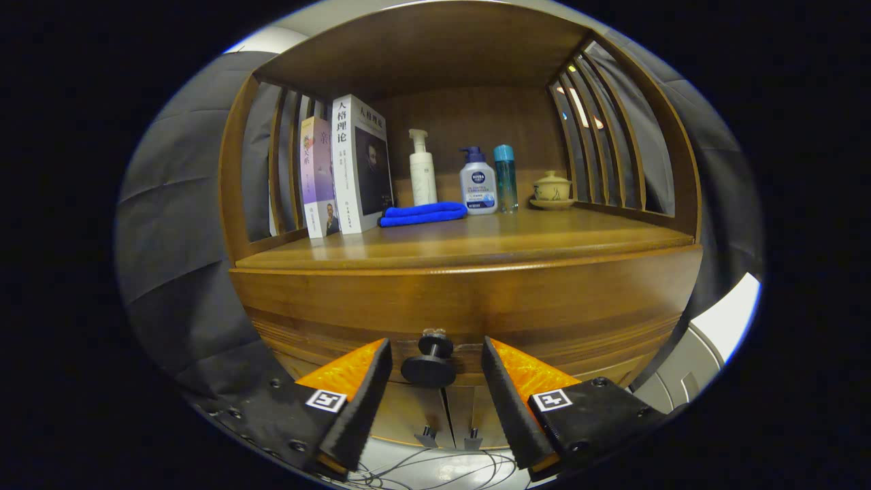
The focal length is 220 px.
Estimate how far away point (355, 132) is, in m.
0.275
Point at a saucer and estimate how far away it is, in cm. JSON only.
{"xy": [548, 205], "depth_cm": 36.1}
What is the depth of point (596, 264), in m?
0.129
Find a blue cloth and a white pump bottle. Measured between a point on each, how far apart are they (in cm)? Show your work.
Blue cloth: pixel (439, 211), depth ≈ 33.0 cm
White pump bottle: pixel (422, 157), depth ≈ 35.9 cm
Difference across the image ≈ 12.7 cm
Depth difference = 35.9 - 33.0 = 2.9 cm
Total distance = √(difference across the image² + depth difference²) = √(12.7² + 2.9²) = 13.0 cm
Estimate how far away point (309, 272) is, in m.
0.164
